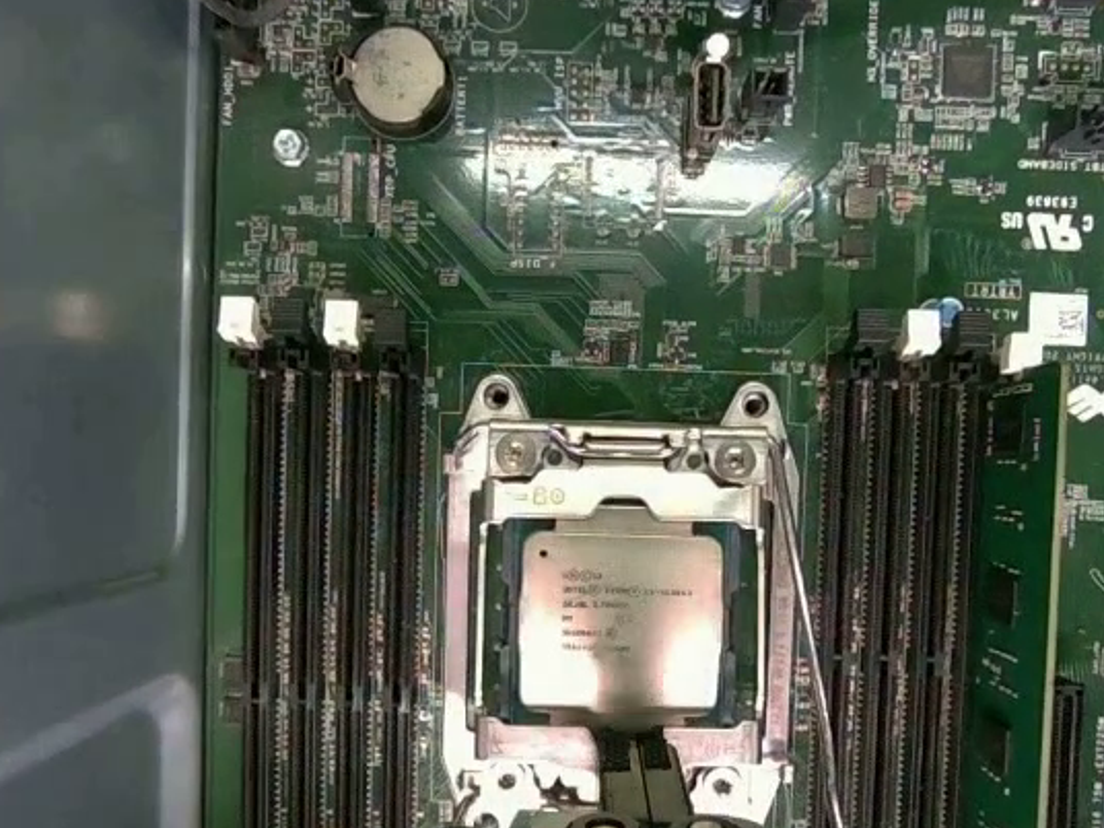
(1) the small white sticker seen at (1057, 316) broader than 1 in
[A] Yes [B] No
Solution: [B] No
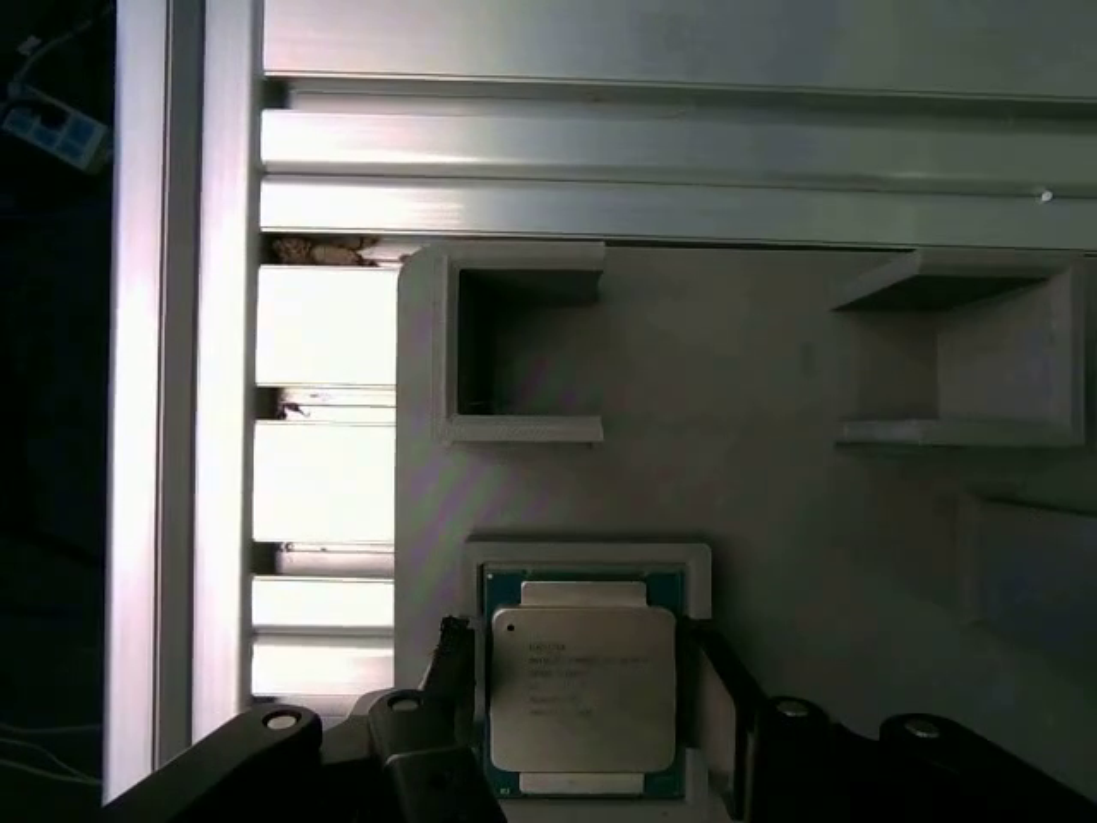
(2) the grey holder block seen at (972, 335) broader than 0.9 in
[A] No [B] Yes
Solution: [B] Yes
